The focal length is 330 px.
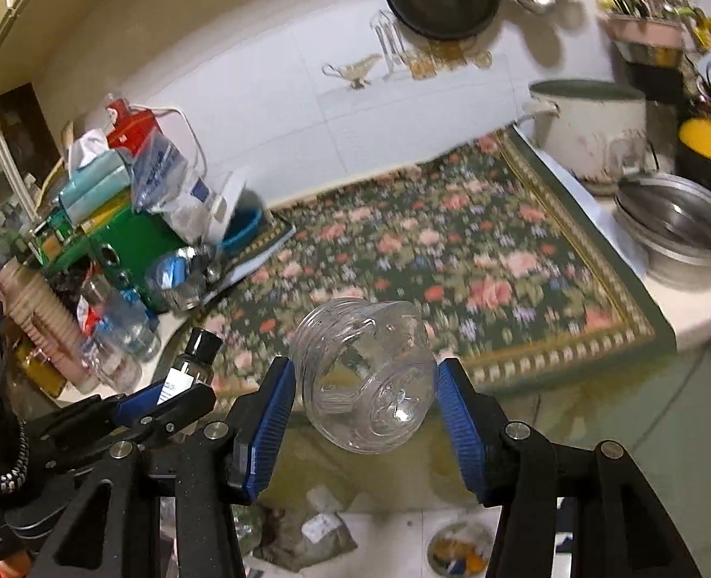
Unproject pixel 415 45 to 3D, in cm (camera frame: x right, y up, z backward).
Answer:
(11.4, 48.0, -51.3)

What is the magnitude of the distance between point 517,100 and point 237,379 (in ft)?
2.44

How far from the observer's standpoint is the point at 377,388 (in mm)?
129

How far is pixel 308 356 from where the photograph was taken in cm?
14.3

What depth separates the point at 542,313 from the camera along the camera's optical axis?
0.34m

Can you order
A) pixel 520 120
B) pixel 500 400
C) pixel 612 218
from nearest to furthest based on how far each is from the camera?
pixel 500 400 < pixel 612 218 < pixel 520 120

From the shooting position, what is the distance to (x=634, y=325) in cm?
27.5

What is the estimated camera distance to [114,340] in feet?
1.48

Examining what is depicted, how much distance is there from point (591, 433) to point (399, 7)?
0.82 metres

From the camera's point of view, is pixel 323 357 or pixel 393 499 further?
pixel 393 499

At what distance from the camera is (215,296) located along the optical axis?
58.5 cm

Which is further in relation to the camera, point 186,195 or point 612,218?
point 186,195

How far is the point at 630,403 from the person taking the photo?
0.35 meters

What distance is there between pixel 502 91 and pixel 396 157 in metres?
0.28

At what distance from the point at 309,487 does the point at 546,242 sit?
2.172 ft

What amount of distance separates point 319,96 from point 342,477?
2.472ft

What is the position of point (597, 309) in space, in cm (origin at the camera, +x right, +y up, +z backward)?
(28.4, -2.5, -31.2)

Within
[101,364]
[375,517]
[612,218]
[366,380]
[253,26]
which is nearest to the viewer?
[366,380]

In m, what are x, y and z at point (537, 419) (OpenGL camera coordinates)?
(0.238, -0.172, -0.362)

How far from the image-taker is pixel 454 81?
1.830 feet

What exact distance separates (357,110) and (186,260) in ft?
1.52

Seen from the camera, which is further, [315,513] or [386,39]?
[315,513]

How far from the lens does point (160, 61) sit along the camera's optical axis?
520 mm
